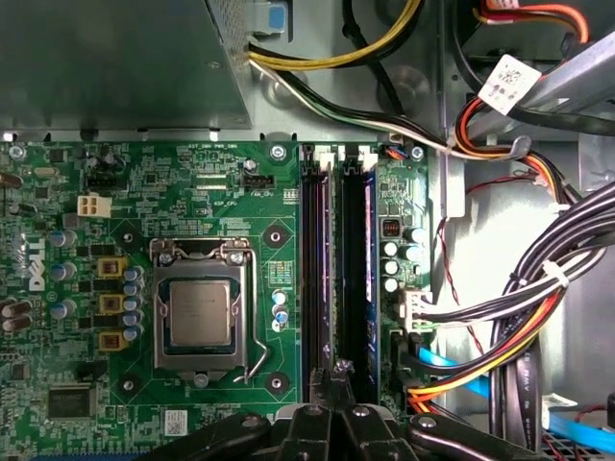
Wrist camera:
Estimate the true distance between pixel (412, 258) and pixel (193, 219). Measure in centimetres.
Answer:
~11.4 cm.
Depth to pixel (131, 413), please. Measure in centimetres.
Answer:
~19.3 cm.
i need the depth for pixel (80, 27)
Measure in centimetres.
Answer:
~10.7 cm.
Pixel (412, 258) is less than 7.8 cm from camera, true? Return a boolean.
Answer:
False
